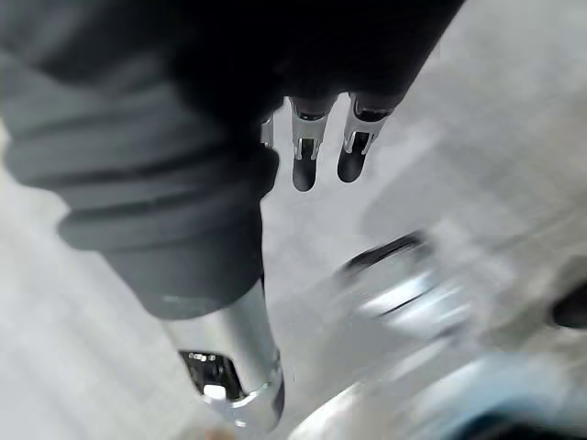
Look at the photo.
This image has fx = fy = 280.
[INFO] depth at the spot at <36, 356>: 83 centimeters
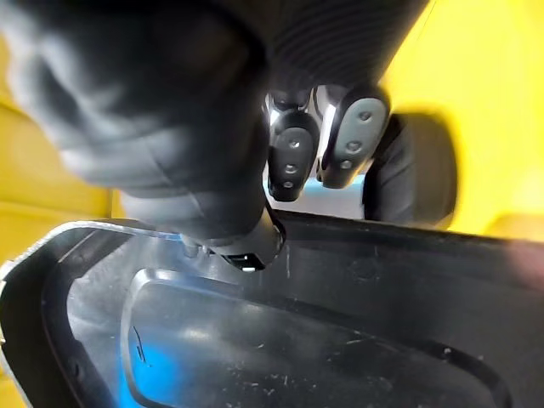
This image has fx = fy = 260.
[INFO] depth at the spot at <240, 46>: 5 centimeters
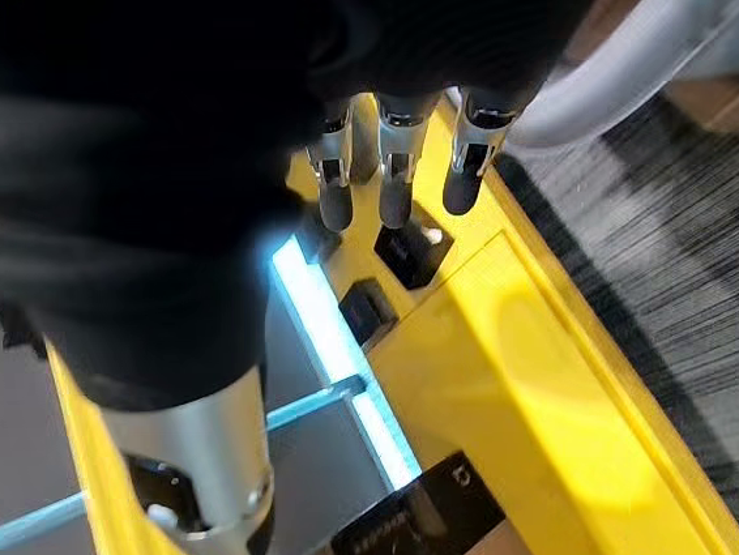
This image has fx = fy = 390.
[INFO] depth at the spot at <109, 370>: 7 centimeters
